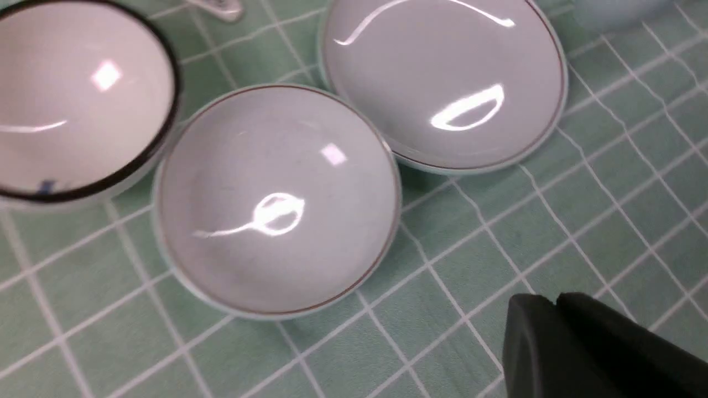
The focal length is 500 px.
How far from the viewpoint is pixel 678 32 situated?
0.433m

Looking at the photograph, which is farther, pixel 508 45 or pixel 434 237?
pixel 508 45

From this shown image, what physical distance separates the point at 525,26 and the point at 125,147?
0.290 m

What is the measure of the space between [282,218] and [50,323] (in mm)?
133

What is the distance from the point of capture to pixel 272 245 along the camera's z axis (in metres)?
0.294

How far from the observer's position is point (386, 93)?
33.4cm

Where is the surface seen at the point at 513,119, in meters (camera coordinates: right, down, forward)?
(0.109, -0.060, 0.345)

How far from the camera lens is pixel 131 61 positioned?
26.9 cm

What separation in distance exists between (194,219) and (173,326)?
2.40 inches

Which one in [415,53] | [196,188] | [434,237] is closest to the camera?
[196,188]

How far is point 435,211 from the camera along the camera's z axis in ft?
1.065

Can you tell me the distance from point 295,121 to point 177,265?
0.106m

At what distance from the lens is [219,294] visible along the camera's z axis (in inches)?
10.50

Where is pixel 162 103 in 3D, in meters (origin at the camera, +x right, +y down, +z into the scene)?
(-0.101, -0.054, 0.264)

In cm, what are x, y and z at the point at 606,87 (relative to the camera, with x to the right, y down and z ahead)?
(19.7, -9.2, 39.3)

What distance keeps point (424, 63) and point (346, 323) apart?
18.8cm

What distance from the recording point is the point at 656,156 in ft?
1.244

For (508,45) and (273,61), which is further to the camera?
(508,45)

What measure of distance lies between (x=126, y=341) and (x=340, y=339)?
0.375 feet

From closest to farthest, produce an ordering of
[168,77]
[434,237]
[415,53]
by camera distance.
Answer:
1. [168,77]
2. [434,237]
3. [415,53]

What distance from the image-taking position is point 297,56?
1.128 feet

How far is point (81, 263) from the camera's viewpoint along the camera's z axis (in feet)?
0.896

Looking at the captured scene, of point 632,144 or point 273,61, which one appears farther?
point 632,144
